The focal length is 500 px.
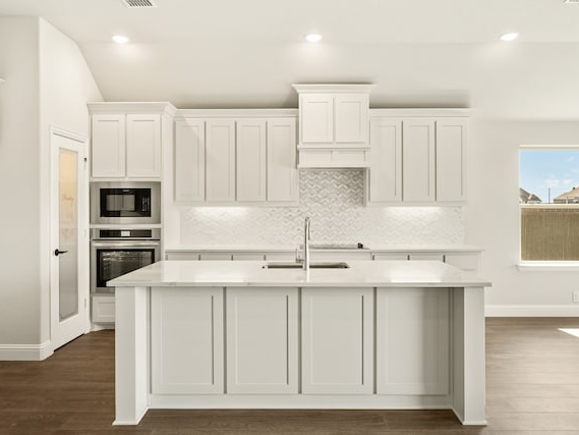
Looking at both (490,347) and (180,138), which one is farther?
(180,138)

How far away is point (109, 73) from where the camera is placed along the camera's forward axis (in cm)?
549

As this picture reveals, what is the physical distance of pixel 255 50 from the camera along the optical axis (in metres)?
5.13

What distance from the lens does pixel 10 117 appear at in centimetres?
440

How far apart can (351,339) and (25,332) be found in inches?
117

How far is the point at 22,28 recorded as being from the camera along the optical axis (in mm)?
4401

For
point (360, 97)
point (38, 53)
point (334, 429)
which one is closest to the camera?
point (334, 429)

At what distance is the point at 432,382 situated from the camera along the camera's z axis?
3.19 meters

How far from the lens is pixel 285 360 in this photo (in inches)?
126

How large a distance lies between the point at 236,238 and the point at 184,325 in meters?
2.92

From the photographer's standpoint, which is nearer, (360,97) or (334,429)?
(334,429)

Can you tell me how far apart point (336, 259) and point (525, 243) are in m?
2.54

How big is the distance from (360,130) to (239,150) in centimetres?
139

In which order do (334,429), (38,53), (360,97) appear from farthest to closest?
(360,97)
(38,53)
(334,429)

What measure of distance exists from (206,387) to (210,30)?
3.23 metres

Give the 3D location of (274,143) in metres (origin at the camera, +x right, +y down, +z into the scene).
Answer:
(-0.17, -0.85, 5.72)

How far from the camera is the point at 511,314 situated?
603cm

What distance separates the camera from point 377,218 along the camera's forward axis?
605cm

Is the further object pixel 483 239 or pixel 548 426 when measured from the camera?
pixel 483 239

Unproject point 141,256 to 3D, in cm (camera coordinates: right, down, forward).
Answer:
(-159, 42, 542)

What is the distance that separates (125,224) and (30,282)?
1.25m

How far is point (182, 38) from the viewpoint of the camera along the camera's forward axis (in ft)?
16.2

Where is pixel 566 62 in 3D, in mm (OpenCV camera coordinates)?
(2900, -1620, 5173)
